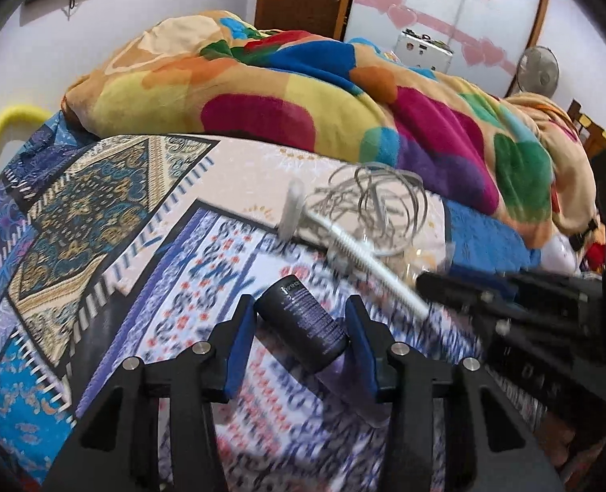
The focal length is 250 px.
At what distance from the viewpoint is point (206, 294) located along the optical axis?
0.130 m

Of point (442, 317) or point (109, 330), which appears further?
point (442, 317)

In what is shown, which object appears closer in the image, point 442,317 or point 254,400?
point 254,400

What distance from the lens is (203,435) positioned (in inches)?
1.63

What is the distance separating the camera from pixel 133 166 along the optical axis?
18.8 centimetres

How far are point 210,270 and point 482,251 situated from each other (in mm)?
221

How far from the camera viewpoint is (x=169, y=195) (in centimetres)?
16.9

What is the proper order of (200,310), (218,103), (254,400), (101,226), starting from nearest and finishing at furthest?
(254,400) → (200,310) → (101,226) → (218,103)

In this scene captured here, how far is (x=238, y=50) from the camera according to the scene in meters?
0.352

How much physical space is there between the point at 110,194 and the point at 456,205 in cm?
32.6

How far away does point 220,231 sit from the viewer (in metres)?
0.156

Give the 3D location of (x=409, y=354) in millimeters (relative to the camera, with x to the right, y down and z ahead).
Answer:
(35, 36, 71)

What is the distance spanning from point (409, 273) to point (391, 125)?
0.191m

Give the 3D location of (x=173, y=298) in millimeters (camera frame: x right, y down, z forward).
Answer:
(-74, 30, 125)

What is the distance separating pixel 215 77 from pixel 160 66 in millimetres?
136

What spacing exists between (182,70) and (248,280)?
11.99 inches

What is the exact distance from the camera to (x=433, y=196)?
20.7 cm

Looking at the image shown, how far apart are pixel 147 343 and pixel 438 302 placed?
0.532 feet

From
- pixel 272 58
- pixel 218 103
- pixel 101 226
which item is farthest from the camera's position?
pixel 272 58

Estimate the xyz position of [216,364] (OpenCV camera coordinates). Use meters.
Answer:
(-0.028, 0.039, 0.071)

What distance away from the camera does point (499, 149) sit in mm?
240

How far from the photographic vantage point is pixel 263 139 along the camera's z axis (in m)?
0.256

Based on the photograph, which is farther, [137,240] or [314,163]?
[314,163]
